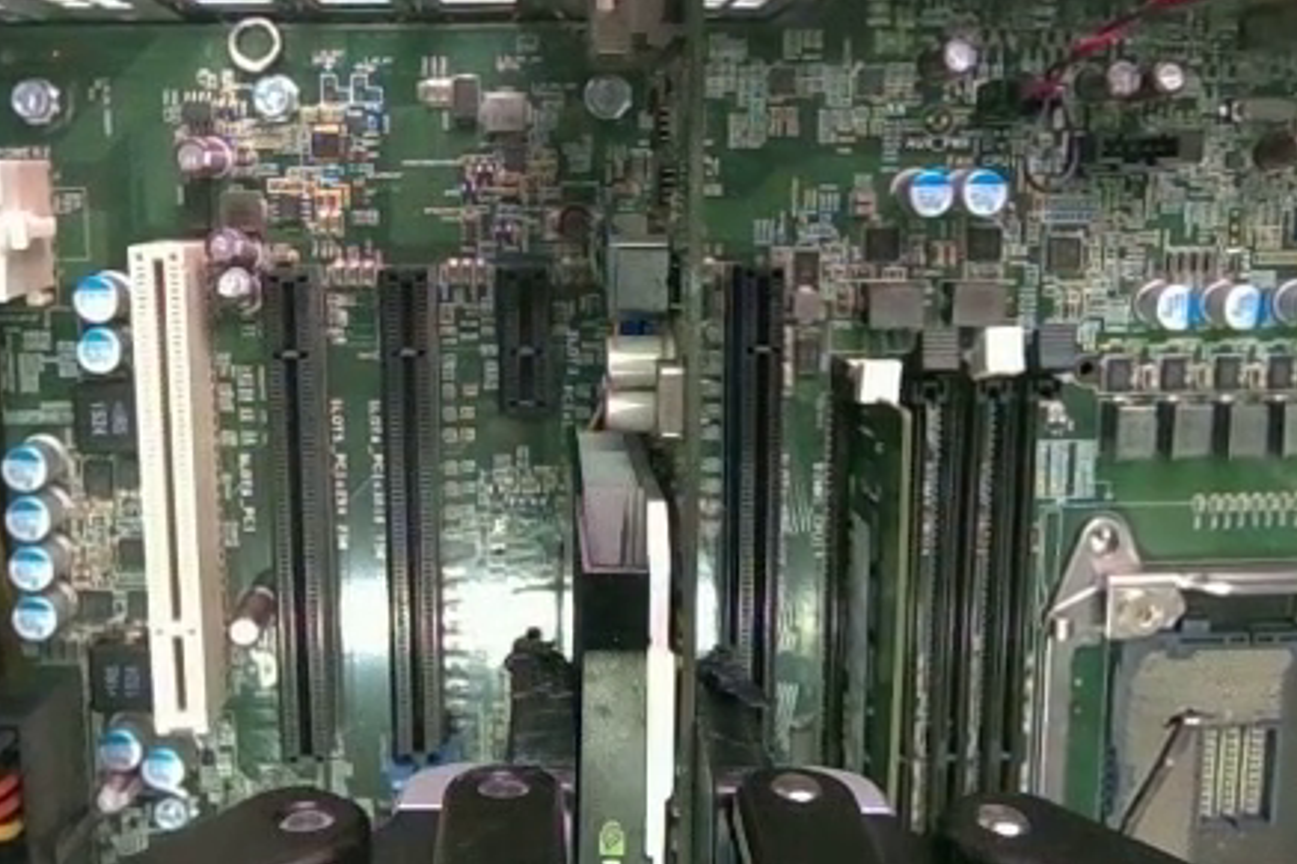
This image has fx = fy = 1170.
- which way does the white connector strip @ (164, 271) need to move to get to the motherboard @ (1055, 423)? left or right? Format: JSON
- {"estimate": "right"}
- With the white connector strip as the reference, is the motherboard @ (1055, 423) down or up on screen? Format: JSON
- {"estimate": "down"}
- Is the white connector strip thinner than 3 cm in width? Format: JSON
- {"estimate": true}
